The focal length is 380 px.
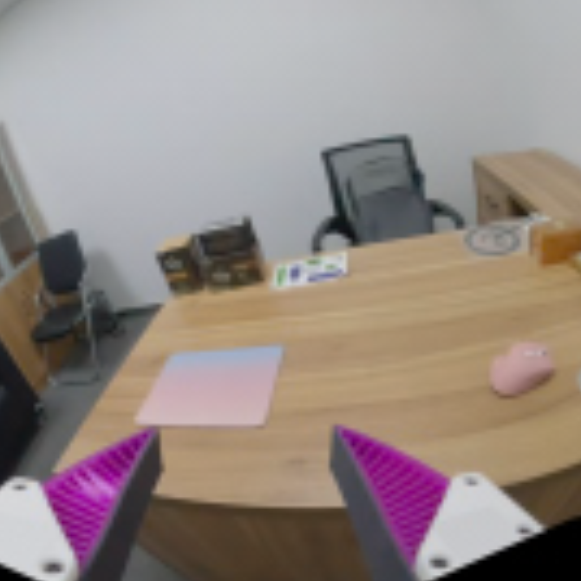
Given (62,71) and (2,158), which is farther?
(2,158)

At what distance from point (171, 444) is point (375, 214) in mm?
1227

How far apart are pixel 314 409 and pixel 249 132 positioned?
5.863 feet

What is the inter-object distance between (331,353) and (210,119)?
5.735 ft

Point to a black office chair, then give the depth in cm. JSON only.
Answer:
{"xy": [383, 201], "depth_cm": 151.7}

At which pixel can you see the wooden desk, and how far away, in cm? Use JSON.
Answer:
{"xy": [401, 344], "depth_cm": 66.5}

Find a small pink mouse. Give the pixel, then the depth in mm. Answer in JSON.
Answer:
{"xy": [526, 370], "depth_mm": 479}

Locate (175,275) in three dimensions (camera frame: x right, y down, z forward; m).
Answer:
(-0.321, -0.043, 1.032)

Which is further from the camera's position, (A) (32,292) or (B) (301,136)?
(A) (32,292)

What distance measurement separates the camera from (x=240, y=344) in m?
0.792

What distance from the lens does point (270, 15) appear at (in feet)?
5.349

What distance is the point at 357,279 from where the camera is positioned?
0.901 meters

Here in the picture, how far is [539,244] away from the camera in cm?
71.3

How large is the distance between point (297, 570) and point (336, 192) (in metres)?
1.467

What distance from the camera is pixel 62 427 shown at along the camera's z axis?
5.732 feet

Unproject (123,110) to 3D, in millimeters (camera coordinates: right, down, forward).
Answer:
(-980, -1104, 1956)

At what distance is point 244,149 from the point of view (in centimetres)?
204.5

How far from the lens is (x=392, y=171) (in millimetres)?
1530

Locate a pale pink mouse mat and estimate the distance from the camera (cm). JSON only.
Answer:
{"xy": [210, 383], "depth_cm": 69.4}

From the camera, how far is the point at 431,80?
171.6 centimetres

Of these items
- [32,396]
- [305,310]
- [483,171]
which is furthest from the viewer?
[32,396]
